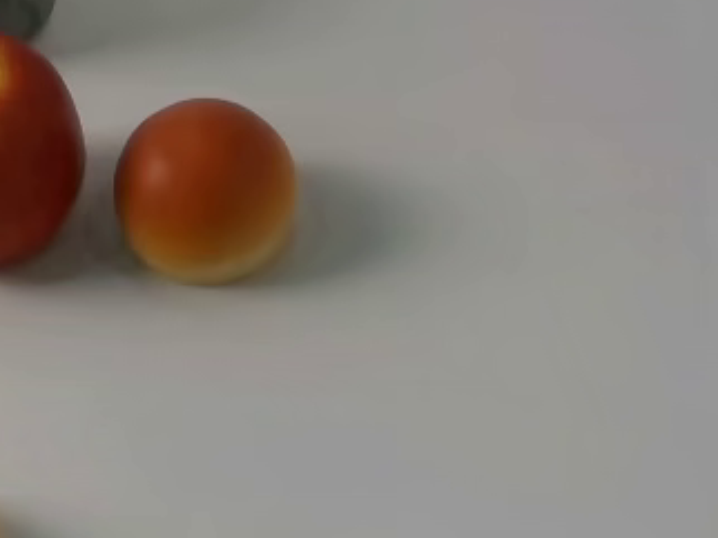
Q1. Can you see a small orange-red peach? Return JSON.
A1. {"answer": true}

